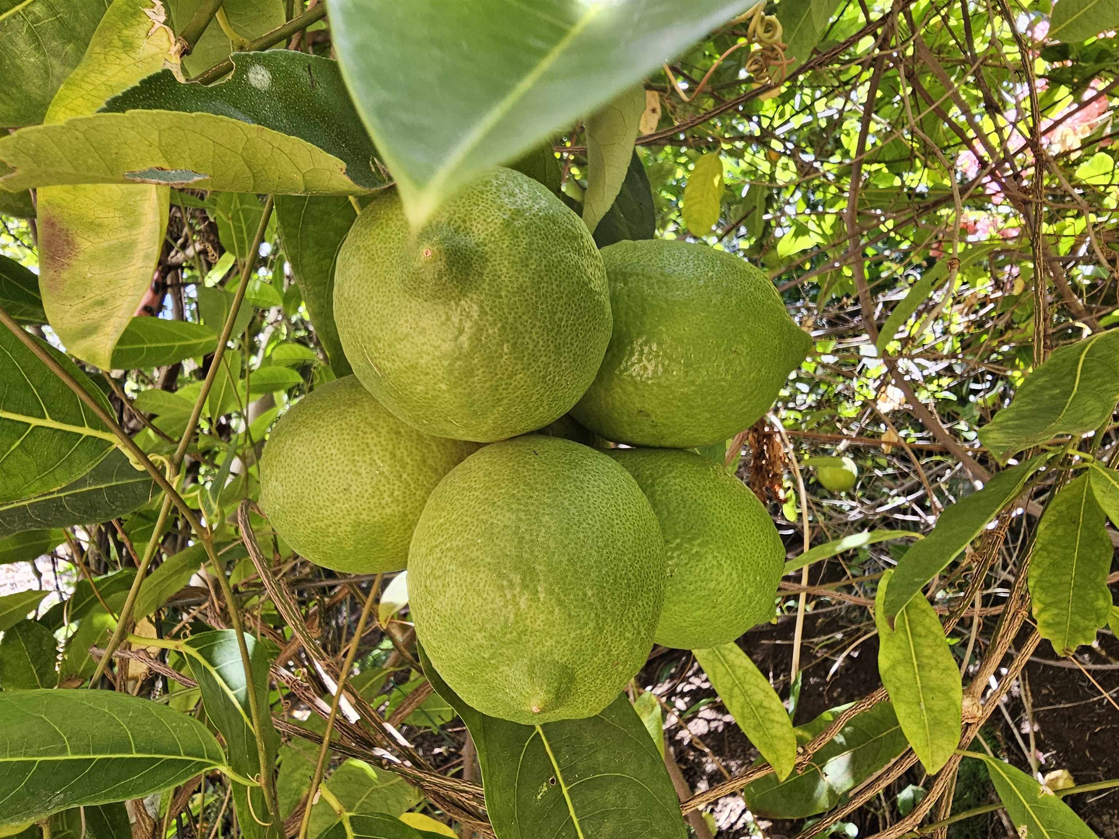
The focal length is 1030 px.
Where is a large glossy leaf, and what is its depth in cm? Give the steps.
Position in the image: (279, 111)
Edges: (0, 154), (362, 127)
Apparent size = sqrt((362 - 0)**2 + (154 - 127)**2) = 363 px
True size ~ 8.6 cm
Distance = focal length * true size / apparent size = 1030 * 8.6 / 363 = 24.4 cm
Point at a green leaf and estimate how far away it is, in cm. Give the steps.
Position in the image: (919, 678)
Edges: (890, 571), (939, 770)
Apparent size = sqrt((939 - 890)**2 + (770 - 571)**2) = 205 px
True size ~ 7.7 cm
Distance = focal length * true size / apparent size = 1030 * 7.7 / 205 = 38.7 cm
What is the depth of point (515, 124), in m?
0.149
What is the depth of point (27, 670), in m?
0.492
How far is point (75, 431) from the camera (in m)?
0.392
